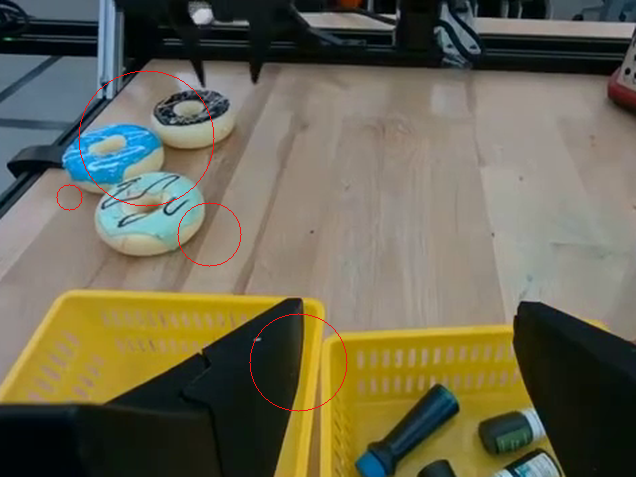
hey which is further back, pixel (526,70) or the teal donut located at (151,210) As for pixel (526,70) and the teal donut located at (151,210), the farther away is pixel (526,70).
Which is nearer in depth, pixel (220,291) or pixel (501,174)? Weighing pixel (220,291) against pixel (501,174) for camera distance, the nearer is pixel (220,291).
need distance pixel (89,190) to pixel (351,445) The real-world distance between pixel (89,190) and pixel (351,445) is approximately 0.319m.
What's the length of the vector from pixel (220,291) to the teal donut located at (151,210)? The real-world distance between pixel (220,291) and the teal donut located at (151,210) is approximately 0.092m.
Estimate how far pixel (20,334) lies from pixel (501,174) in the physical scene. As the crow flies, pixel (501,174) to pixel (20,334) is 0.404m.
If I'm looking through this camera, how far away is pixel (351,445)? Pixel (351,445) sits 0.236m from the camera.
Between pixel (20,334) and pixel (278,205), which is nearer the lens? For pixel (278,205) versus pixel (20,334), closer to the camera is pixel (20,334).
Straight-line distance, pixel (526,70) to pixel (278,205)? The distance of pixel (526,70) from pixel (278,205) is about 0.385m.
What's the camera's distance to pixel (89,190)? The distance between the lens and pixel (89,190) is 0.408m.
